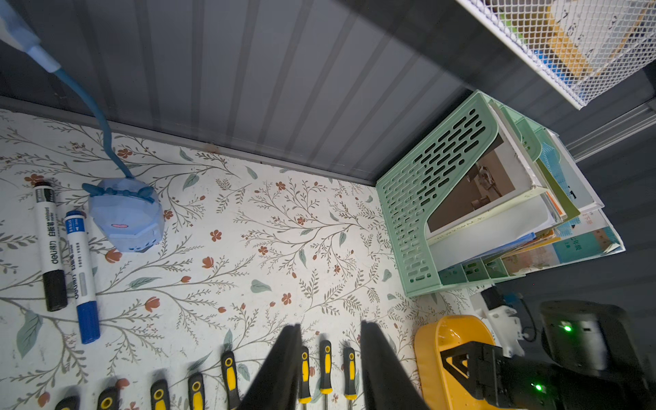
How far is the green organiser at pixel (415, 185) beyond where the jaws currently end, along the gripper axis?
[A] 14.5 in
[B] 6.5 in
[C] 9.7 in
A

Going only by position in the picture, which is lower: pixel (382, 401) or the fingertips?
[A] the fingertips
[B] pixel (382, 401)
B

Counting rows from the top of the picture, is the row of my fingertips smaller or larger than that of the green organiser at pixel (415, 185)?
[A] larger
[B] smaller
A

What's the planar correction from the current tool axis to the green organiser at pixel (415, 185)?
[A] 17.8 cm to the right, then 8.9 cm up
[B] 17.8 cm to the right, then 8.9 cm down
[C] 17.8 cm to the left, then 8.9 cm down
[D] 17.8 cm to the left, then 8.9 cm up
B

